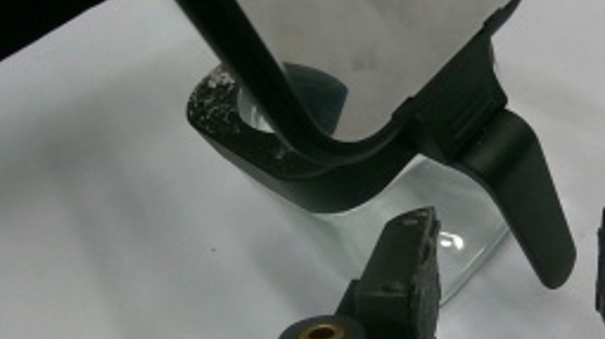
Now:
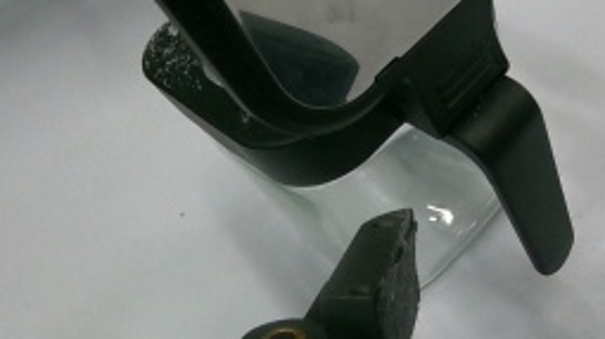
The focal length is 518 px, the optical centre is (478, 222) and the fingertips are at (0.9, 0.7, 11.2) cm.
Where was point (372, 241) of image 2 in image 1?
[399, 239]
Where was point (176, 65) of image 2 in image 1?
[217, 112]
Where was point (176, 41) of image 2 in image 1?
[216, 92]
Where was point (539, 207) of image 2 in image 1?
[542, 226]
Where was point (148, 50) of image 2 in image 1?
[191, 101]
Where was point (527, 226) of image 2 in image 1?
[532, 243]
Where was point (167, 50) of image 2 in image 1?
[207, 101]
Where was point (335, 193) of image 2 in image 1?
[357, 219]
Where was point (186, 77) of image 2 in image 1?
[225, 122]
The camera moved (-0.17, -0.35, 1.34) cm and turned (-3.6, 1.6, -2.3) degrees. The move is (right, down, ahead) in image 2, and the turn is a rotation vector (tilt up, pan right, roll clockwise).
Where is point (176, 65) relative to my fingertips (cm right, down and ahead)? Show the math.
Same point in image 1: (217, 112)
Lens distortion: small
Without the rotation = (217, 112) rotated by (3.6, -1.6, 2.3) degrees = (200, 64)
Shift in x = 200 − 176 = 24 px
Pixels from centre = 200 − 478 = -278 px
Depth = (focal length × move right − pixels from centre × move ahead) ÷ shift = (518 × (-0.17) − (-278) × 1.34) ÷ 24 = (-88.06 − (-372.52)) ÷ 24 = 284.46 ÷ 24 = 11.9 cm
Right of the camera = (x − centre x) × depth ÷ focal length = (176 − 478) × 11.9 ÷ 518 = -6.9 cm
Down from the camera = (y − centre y) × depth ÷ focal length = (65 − 222) × 11.9 ÷ 518 = -3.6 cm
Offset = (right, down, depth) − fingertips = (-6.9, -3.6, 11.9) − (0.9, 0.7, 11.2) = (-7.8, -4.3, 0.7) cm
Would the fingertips close on that exact spot? no
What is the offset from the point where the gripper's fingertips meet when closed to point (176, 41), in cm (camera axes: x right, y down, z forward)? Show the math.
Same point in image 1: (216, 92)
Lens distortion: small
Without the rotation = (216, 92) rotated by (3.6, -1.6, 2.3) degrees = (199, 43)
Shift in x = 199 − 176 = 23 px
Pixels from centre = 199 − 478 = -279 px
Depth = (focal length × move right − pixels from centre × move ahead) ÷ shift = (518 × (-0.17) − (-279) × 1.34) ÷ 23 = (-88.06 − (-373.86)) ÷ 23 = 285.8 ÷ 23 = 12.4 cm
Right of the camera = (x − centre x) × depth ÷ focal length = (176 − 478) × 12.4 ÷ 518 = -7.2 cm
Down from the camera = (y − centre y) × depth ÷ focal length = (41 − 222) × 12.4 ÷ 518 = -4.3 cm
Offset = (right, down, depth) − fingertips = (-7.2, -4.3, 12.4) − (0.9, 0.7, 11.2) = (-8.1, -5.0, 1.2) cm
Would the fingertips close on that exact spot? no
